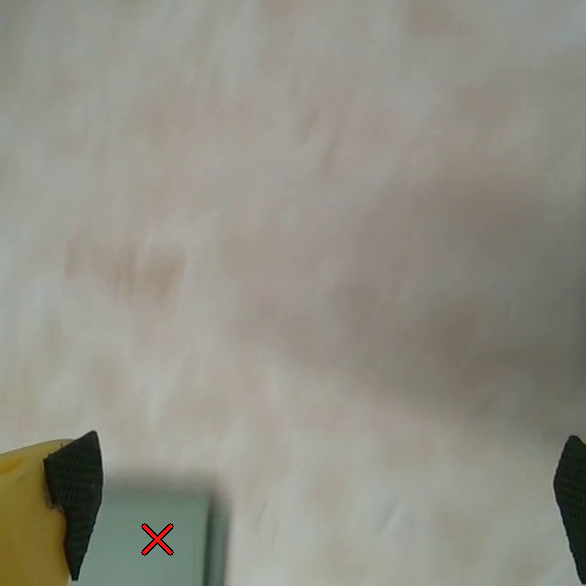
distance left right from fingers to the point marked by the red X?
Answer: 68mm left
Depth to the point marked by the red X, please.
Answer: 221mm
